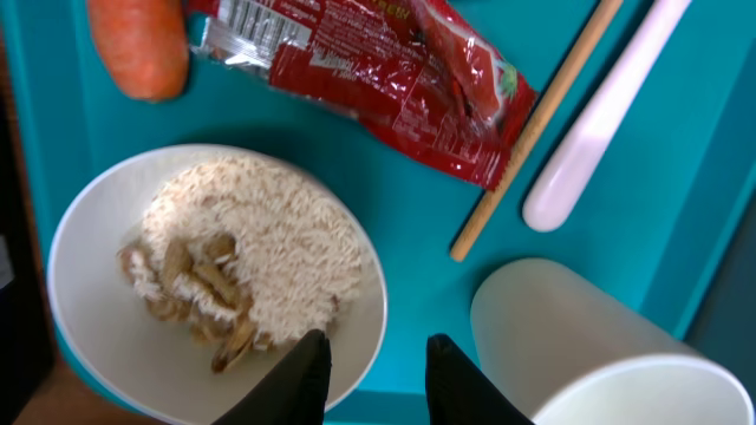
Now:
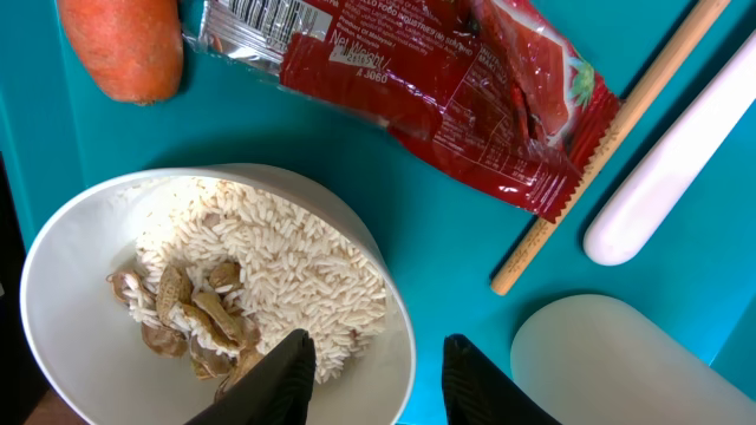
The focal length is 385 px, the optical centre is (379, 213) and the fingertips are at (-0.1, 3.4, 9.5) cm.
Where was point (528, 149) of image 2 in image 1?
[468, 130]
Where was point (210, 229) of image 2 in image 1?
[209, 209]
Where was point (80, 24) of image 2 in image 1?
[109, 35]
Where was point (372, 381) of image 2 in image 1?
[349, 344]
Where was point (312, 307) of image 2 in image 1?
[298, 275]
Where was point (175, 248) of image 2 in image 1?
[177, 227]
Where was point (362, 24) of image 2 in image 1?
[335, 36]
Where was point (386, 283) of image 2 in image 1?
[361, 252]
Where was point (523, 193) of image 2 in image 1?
[470, 169]
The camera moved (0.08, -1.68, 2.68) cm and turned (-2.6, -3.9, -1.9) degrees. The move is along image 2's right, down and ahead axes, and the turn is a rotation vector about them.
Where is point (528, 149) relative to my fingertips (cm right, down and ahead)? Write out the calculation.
Match in image 1: (468, 130)
Lens distortion: small
Corrected for the turn = (468, 130) rotated by (2.6, 3.9, 1.9) degrees = (500, 113)
Disparity in y = 113 − 149 = -36 px
Pixels from centre = 113 − 213 = -100 px
Depth = (focal length × move down − pixels from centre × move ahead) / disparity = (385 × (-1.68) − (-100) × 2.68) / (-36) = (-646.8 − (-268)) / (-36) = -378.8 / (-36) = 10.5 cm
Right of the camera = (x − centre x) × depth / focal length = (528 − 379) × 10.5 / 385 = 4.1 cm
Down from the camera = (y − centre y) × depth / focal length = (149 − 213) × 10.5 / 385 = -1.7 cm
Offset = (right, down, depth) − fingertips = (4.1, -1.7, 10.5) − (-0.1, 3.4, 9.5) = (4.2, -5.1, 1.0) cm
Is that point where the fingertips would close? no
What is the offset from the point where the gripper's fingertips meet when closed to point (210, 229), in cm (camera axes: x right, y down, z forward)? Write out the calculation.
Match in image 1: (209, 209)
Lens distortion: small
Corrected for the turn = (209, 209) rotated by (2.6, 3.9, 1.9) degrees = (240, 187)
Disparity in y = 187 − 229 = -42 px
Pixels from centre = 187 − 213 = -26 px
Depth = (focal length × move down − pixels from centre × move ahead) / disparity = (385 × (-1.68) − (-26) × 2.68) / (-42) = (-646.8 − (-69.68)) / (-42) = -577.12 / (-42) = 13.7 cm
Right of the camera = (x − centre x) × depth / focal length = (210 − 379) × 13.7 / 385 = -6.0 cm
Down from the camera = (y − centre y) × depth / focal length = (229 − 213) × 13.7 / 385 = 0.6 cm
Offset = (right, down, depth) − fingertips = (-6.0, 0.6, 13.7) − (-0.1, 3.4, 9.5) = (-5.9, -2.8, 4.2) cm
Is that point where the fingertips would close? no
